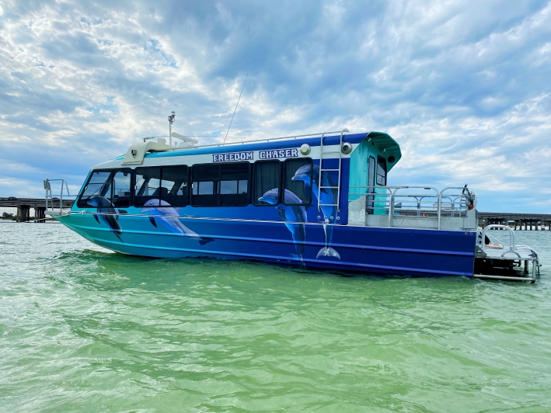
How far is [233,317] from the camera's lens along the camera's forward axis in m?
4.46

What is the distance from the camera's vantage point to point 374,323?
4.31 meters

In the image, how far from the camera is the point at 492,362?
10.8 feet

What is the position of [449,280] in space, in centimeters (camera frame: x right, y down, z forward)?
(341, 145, 685)

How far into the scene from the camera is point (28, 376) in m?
2.93

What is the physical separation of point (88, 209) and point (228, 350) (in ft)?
29.5

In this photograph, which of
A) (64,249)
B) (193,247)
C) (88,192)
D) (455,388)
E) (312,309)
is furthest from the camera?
(64,249)

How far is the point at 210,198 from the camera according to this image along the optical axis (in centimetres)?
894

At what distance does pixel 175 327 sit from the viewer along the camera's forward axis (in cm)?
407

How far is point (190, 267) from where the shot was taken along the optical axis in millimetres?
7989

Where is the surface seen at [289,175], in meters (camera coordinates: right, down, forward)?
(0.32, -0.71, 8.09)

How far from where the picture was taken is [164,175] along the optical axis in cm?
963

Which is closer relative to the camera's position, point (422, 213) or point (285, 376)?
point (285, 376)

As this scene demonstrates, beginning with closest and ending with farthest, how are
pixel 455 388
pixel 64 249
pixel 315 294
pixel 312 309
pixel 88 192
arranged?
pixel 455 388 → pixel 312 309 → pixel 315 294 → pixel 88 192 → pixel 64 249

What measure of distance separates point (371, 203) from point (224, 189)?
3599mm

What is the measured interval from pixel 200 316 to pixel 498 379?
3231mm

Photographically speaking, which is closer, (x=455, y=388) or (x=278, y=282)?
(x=455, y=388)

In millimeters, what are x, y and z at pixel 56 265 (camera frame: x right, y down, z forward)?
(-5570, 1490, 8788)

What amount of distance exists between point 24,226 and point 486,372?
40.5 m

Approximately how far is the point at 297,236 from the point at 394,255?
208 cm

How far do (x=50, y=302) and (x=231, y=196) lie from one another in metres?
4.52

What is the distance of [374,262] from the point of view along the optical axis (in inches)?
286

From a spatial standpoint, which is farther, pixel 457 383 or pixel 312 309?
pixel 312 309
